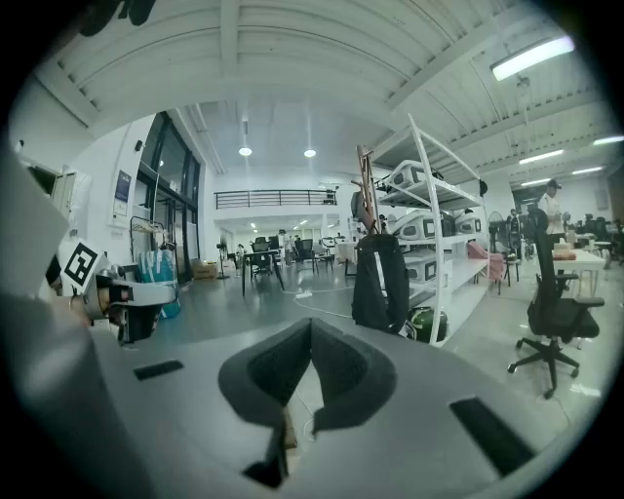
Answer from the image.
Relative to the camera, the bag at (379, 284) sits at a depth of 0.498m.
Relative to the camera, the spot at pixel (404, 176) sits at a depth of 0.668m.
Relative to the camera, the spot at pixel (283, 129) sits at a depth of 3.164m.
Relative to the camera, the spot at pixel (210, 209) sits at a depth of 3.635m.
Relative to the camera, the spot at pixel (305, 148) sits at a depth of 3.900m.
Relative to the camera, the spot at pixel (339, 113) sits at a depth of 2.698m.
